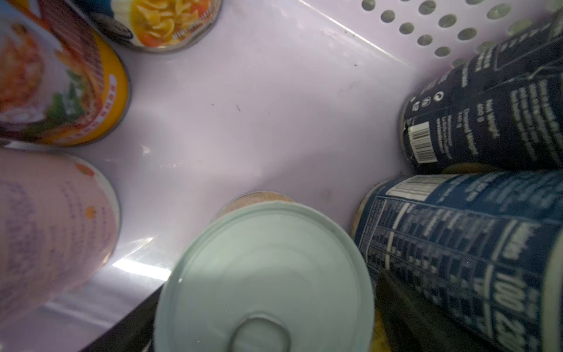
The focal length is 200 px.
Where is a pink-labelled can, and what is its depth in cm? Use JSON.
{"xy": [51, 228], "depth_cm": 7.8}
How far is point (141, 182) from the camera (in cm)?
11.9
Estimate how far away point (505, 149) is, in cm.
8.5
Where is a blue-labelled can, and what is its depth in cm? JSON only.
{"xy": [472, 243], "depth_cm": 6.5}
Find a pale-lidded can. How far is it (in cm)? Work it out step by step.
Location: (265, 268)
Opposite edges: (173, 271), (368, 271)
Size in pixels = 368 - 173 = 195 px
True size ~ 7.0 cm
Depth = focal length * true size / size in pixels = 200 * 7.0 / 195 = 7.2 cm
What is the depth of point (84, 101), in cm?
9.2
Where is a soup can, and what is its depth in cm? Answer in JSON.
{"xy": [170, 24], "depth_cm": 10.6}
